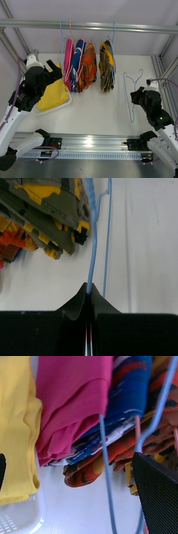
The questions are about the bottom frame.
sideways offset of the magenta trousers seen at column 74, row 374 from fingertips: 0.008 m right
